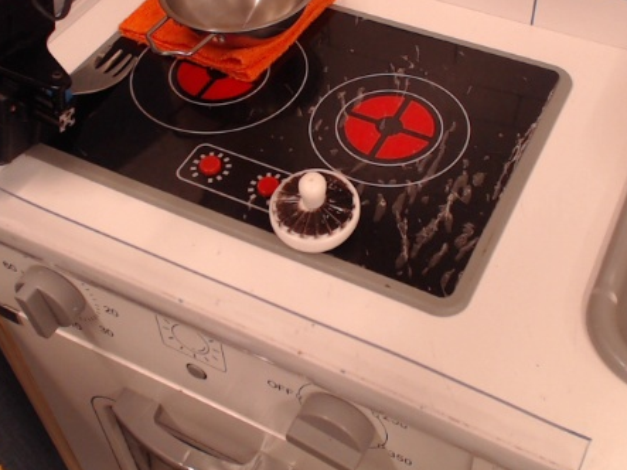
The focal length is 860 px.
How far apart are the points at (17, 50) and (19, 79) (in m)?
0.015
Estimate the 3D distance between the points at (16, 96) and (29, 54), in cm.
2.2
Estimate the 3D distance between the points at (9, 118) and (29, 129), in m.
0.030
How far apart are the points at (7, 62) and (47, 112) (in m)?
0.030
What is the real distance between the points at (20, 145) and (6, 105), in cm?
4.0
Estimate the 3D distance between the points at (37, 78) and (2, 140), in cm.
5.0
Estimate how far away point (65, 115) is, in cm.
42.7
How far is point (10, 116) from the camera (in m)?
0.426
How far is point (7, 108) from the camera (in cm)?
42.2
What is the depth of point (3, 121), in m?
0.429
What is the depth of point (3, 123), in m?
0.430
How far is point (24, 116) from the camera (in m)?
0.434
